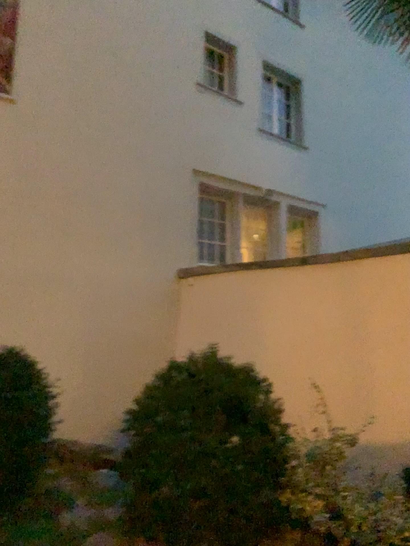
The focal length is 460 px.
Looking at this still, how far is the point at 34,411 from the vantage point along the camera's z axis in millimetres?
2693

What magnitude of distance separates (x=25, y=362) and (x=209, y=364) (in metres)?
1.12

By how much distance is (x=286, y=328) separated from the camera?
16.0 ft

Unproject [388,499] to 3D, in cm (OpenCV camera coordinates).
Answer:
(89, 112, 222)

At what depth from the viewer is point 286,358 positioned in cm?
479

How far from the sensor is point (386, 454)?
3953mm

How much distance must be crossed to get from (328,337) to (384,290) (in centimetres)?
71

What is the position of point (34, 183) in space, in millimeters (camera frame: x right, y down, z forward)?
(-1800, -887, 4852)

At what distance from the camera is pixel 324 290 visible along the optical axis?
184 inches

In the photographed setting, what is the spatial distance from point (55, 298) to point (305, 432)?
114 inches

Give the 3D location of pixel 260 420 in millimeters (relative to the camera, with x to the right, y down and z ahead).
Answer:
(296, 804, 2404)

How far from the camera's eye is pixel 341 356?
4426mm

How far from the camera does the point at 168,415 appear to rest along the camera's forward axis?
247 cm

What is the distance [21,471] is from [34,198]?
300 cm

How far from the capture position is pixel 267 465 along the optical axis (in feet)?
7.48

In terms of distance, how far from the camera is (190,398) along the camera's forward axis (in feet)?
8.16

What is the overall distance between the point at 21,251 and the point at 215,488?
3.38 m
